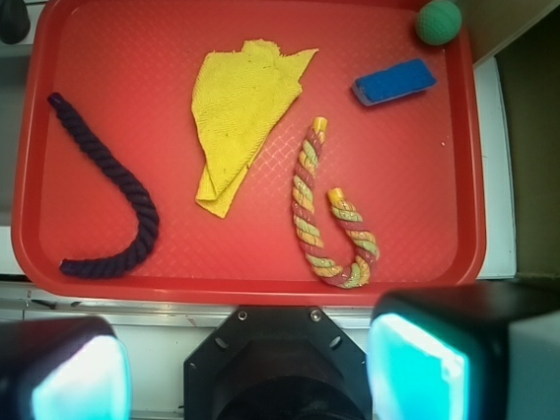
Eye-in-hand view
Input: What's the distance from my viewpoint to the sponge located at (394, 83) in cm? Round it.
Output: 29
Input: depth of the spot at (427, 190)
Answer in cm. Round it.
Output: 30
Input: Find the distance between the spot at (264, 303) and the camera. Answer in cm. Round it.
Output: 26
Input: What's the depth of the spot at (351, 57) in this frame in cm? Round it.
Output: 30
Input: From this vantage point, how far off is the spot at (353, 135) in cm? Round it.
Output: 30
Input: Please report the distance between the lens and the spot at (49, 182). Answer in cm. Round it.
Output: 26
